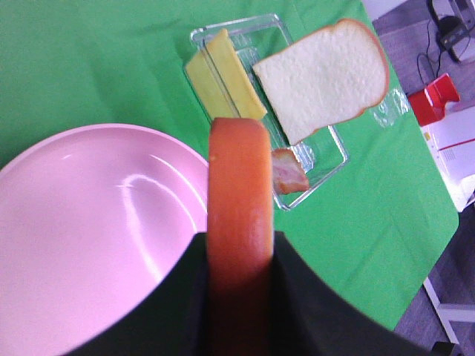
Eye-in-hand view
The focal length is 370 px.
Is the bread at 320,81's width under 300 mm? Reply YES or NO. YES
